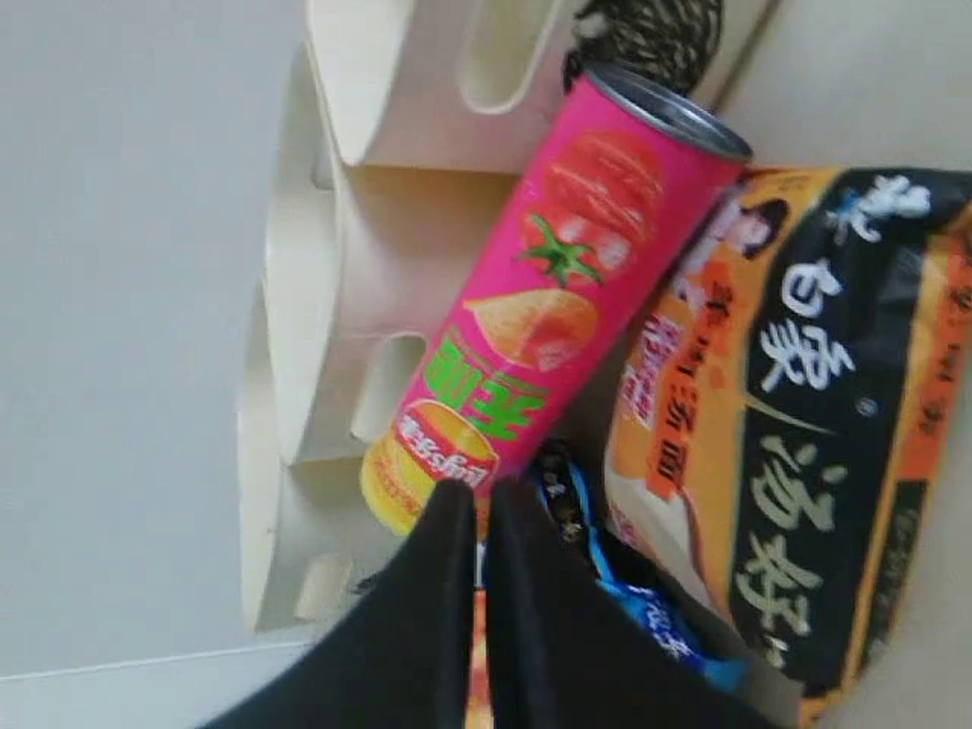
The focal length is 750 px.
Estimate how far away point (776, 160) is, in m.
0.29
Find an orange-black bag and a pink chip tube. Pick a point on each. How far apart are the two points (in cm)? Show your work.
Orange-black bag: pixel (805, 454), depth ≈ 20.9 cm
Pink chip tube: pixel (562, 289), depth ≈ 27.4 cm
Difference in the image plane ≈ 7.8 cm
Depth difference = 27.4 - 20.9 = 6.5 cm
Total distance = sqrt(difference in the image plane^2 + depth difference^2) = sqrt(7.8^2 + 6.5^2) = 10.2 cm
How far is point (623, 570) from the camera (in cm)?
32.3
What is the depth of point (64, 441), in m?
0.66
